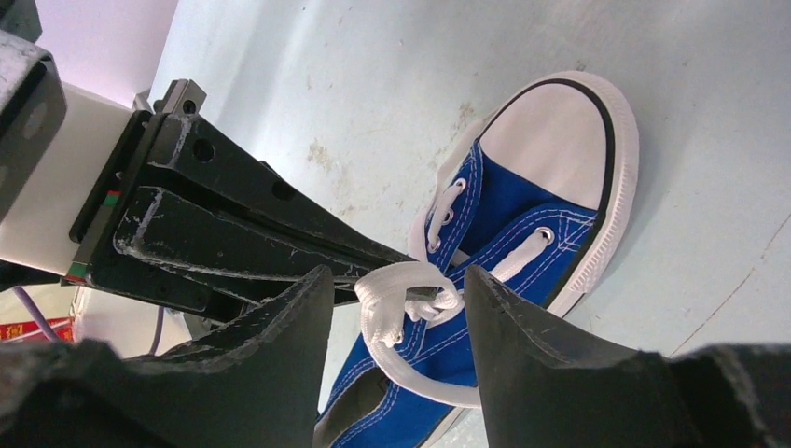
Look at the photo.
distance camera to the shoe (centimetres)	18.9
